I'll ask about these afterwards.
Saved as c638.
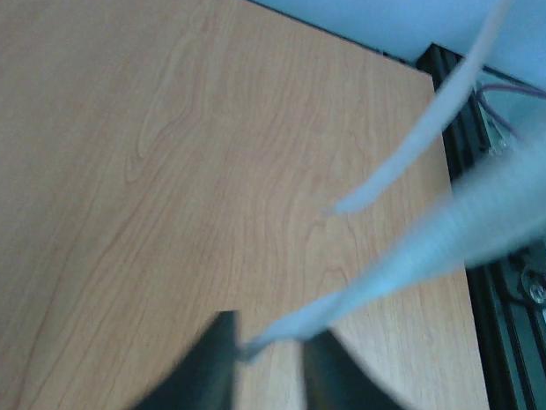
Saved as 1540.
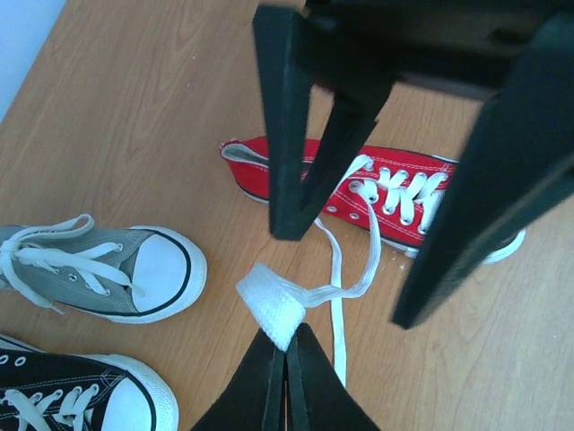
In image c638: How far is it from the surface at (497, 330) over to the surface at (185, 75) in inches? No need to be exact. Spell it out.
fifteen inches

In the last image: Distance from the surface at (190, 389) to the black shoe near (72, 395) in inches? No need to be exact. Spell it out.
four inches

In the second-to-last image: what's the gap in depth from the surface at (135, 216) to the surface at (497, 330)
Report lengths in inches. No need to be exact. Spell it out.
two inches

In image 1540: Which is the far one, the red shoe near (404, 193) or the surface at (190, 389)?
the surface at (190, 389)

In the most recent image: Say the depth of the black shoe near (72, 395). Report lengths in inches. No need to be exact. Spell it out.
twelve inches

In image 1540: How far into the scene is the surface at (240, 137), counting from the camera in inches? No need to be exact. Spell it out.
fifteen inches

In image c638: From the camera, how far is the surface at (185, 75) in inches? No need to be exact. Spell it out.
fourteen inches

